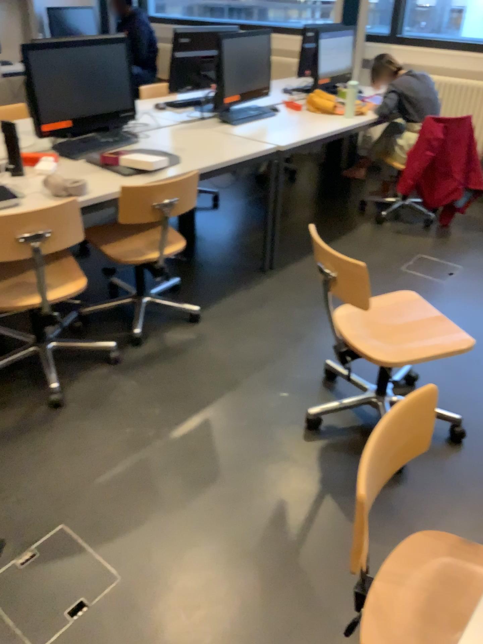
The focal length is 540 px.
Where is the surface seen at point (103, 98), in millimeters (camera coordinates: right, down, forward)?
(-677, -1069, 2668)

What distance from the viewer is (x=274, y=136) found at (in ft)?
10.1

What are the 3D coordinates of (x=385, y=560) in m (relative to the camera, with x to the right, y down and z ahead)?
(0.31, 0.53, 1.16)

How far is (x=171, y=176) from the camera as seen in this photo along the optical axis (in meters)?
2.27

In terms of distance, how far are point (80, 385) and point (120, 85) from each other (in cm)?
154

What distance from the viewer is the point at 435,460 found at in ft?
6.42

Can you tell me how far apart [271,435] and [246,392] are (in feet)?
0.87

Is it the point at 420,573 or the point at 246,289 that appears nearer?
the point at 420,573

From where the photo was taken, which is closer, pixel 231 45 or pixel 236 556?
pixel 236 556

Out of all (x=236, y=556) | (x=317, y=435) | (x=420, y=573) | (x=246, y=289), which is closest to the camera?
(x=420, y=573)

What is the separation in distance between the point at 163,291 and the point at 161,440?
3.57 feet

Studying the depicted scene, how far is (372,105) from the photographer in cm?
359

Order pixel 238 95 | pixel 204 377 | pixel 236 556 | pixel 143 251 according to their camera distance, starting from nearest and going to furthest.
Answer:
pixel 236 556
pixel 204 377
pixel 143 251
pixel 238 95

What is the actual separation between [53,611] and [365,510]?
0.90 metres

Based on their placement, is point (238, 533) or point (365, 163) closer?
point (238, 533)

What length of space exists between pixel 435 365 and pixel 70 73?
6.98 feet

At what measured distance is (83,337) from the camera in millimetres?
2543

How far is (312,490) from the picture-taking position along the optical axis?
1.81 m

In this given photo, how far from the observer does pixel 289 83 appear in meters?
4.22

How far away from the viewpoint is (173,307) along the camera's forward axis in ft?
9.22

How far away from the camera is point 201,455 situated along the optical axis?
1.94 m

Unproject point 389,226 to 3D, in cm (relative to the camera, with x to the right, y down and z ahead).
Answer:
(108, -64, 392)

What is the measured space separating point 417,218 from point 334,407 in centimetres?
237
